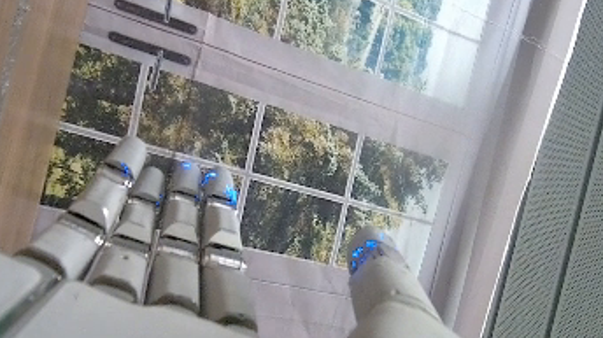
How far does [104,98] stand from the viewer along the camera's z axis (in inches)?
22.45

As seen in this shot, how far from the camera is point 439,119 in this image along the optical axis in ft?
2.671

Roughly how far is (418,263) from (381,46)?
38.8cm

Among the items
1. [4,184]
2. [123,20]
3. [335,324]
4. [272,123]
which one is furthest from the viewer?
[335,324]

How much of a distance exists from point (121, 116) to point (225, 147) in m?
0.169

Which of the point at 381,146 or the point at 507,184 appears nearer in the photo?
the point at 381,146

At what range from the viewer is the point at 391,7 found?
2.517 feet

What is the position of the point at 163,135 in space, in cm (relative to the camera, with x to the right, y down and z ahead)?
(-22.0, -4.9, 60.6)

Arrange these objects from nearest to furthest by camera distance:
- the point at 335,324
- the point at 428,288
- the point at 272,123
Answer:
the point at 272,123 → the point at 335,324 → the point at 428,288

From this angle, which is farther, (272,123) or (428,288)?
(428,288)

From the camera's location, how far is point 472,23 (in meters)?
0.835

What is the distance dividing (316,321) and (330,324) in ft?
0.102

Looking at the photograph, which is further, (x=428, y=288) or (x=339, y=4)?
(x=428, y=288)

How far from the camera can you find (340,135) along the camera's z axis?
734mm

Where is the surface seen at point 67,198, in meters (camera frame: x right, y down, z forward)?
(-0.354, 0.040, 0.546)

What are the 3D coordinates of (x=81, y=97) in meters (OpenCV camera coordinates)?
(-0.330, -0.100, 0.557)

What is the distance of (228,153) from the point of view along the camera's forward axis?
65.0 cm

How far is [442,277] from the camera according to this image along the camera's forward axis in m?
0.831

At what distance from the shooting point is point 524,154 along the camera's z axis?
2.829 ft

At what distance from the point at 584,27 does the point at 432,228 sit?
48.34 inches

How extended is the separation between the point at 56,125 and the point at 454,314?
2.633ft

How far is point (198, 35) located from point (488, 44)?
1.836ft

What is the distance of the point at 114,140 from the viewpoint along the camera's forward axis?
0.576 meters
